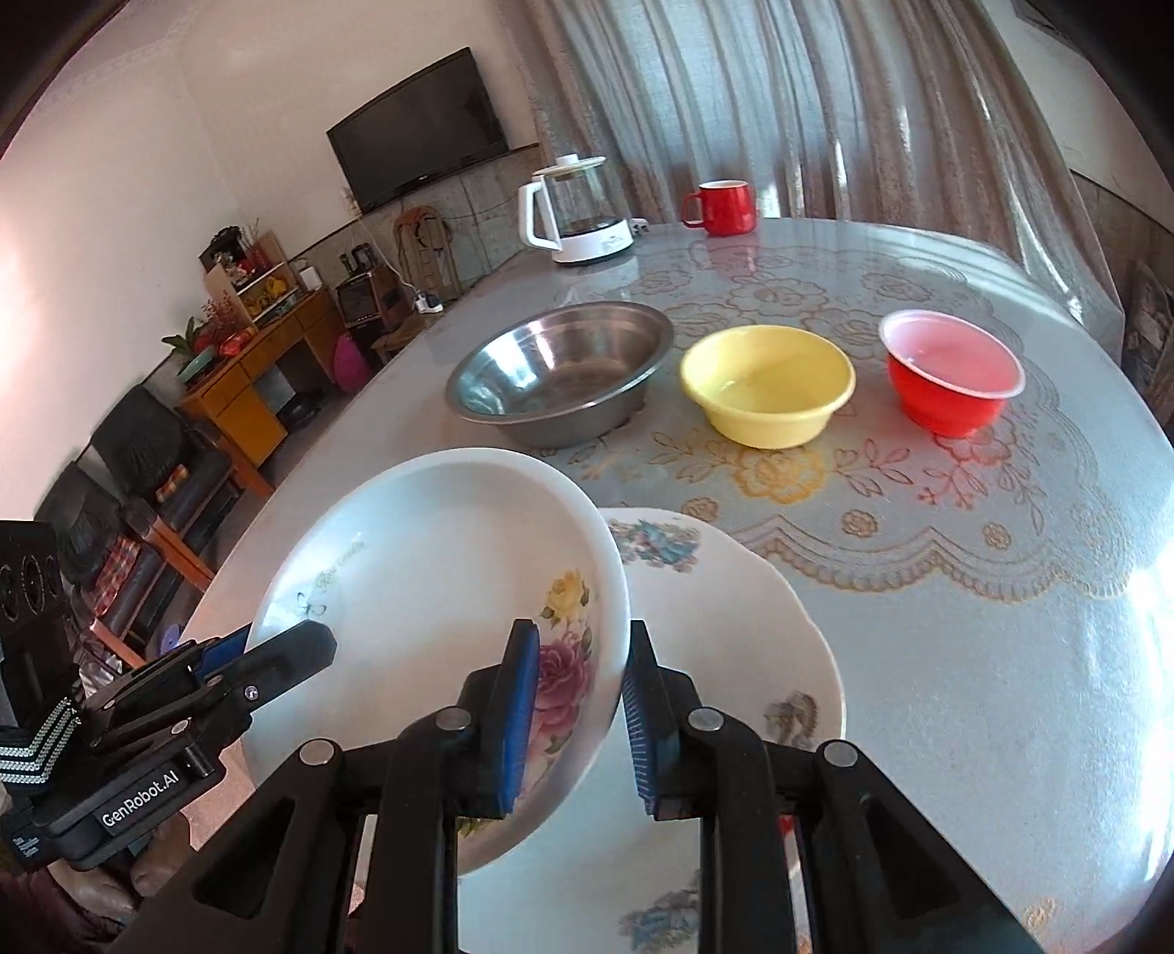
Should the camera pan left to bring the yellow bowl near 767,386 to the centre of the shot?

no

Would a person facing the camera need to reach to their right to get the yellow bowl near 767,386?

no

